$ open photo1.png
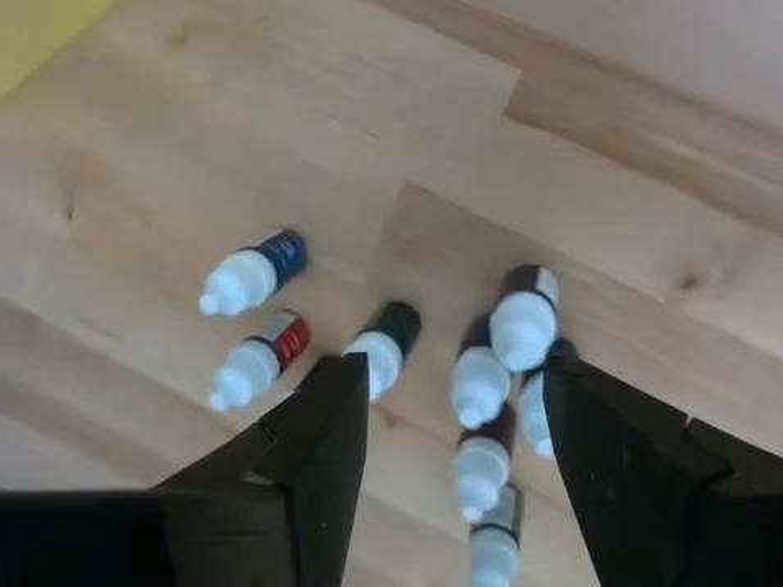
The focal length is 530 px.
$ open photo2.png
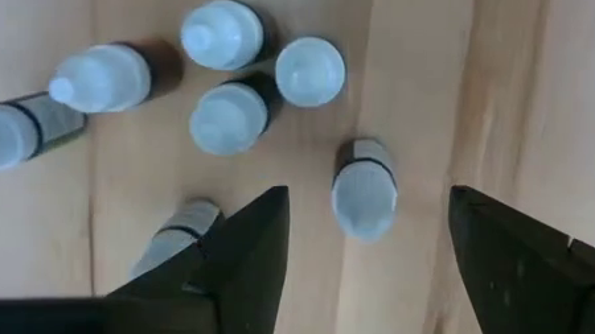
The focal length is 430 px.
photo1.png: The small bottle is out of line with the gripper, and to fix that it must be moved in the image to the right.
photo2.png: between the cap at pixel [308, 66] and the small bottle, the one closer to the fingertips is the cap.
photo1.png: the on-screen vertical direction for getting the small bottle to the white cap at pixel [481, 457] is down
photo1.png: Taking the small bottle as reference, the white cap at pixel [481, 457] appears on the right side in the photo.
